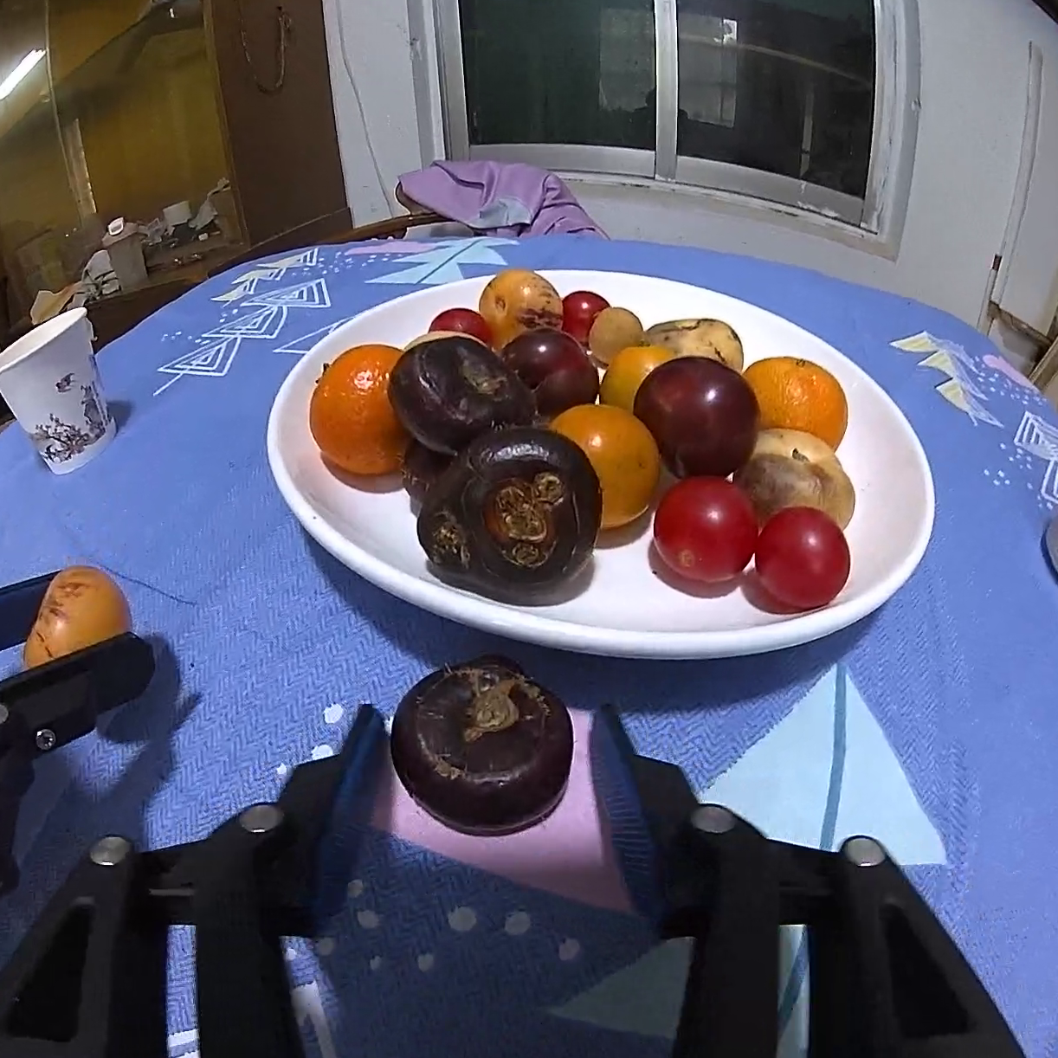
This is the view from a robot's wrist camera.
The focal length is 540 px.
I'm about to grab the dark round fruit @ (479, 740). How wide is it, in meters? Approx. 0.041 m.
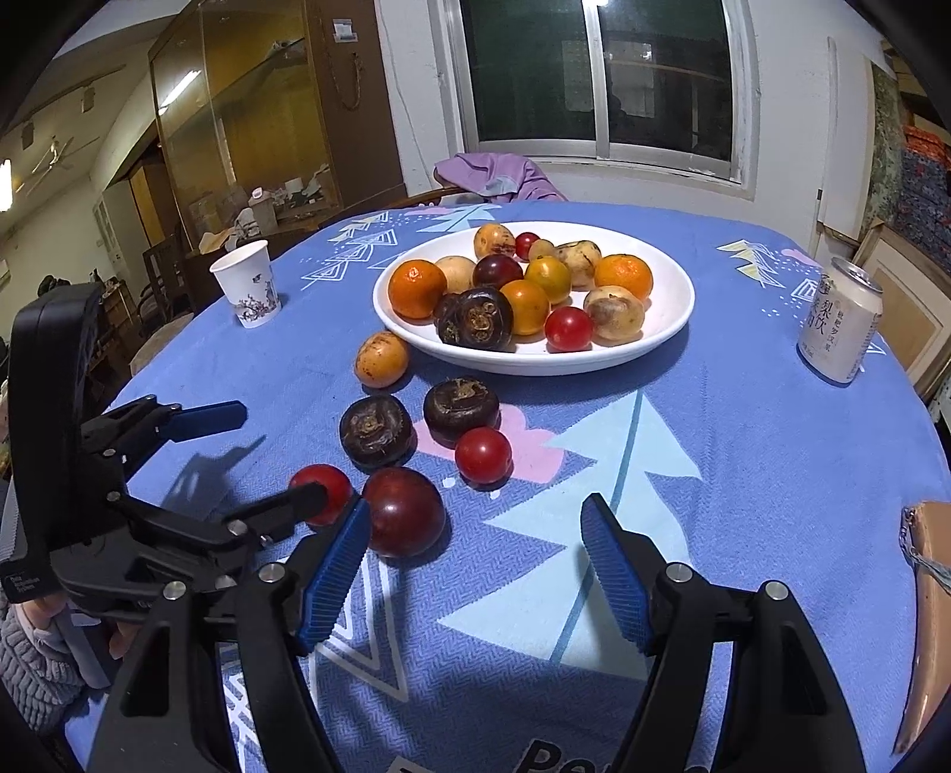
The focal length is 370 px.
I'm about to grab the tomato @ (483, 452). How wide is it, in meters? Approx. 0.027 m.
